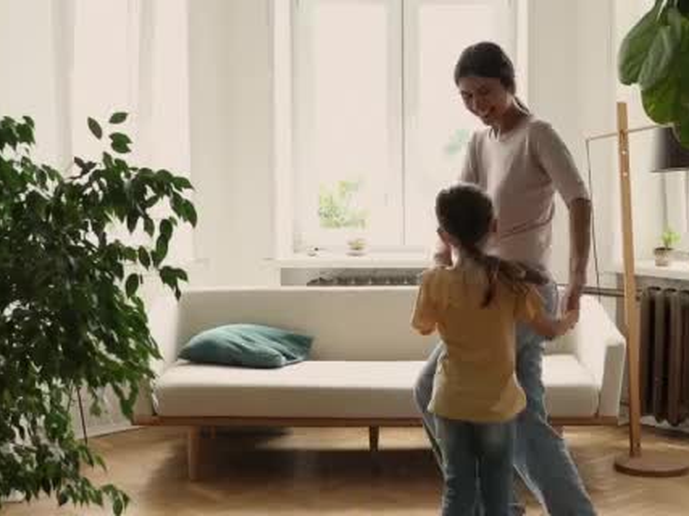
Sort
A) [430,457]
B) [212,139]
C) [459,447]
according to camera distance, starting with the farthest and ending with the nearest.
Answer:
[212,139] → [430,457] → [459,447]

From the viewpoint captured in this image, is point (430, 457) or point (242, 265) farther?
point (242, 265)

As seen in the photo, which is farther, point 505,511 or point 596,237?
point 596,237

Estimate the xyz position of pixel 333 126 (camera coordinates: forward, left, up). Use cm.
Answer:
(559, 6, 72)

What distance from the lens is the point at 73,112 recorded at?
4584mm

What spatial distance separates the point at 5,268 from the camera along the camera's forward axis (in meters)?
2.08

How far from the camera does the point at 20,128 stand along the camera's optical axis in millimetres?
2204

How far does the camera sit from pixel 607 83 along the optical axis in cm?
482

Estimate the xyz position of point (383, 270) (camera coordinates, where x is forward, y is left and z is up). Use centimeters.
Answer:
(525, -20, -6)

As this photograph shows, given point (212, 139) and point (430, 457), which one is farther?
point (212, 139)

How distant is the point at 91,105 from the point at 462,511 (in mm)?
2878

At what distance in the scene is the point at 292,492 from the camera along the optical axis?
3746 mm

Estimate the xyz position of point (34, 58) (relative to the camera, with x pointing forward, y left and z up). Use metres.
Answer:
(4.24, 1.27, 0.82)

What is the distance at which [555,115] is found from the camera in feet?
16.3

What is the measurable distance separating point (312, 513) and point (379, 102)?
2.70 m

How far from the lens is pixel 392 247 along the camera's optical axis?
5612 millimetres

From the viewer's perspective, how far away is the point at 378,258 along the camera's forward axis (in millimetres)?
5232

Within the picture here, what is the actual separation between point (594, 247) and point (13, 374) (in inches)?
124

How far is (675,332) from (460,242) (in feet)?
7.63

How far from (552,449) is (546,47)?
2.71 metres

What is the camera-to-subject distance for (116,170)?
2146 mm

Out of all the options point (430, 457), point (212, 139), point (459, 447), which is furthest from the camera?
point (212, 139)

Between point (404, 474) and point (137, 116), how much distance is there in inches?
84.4
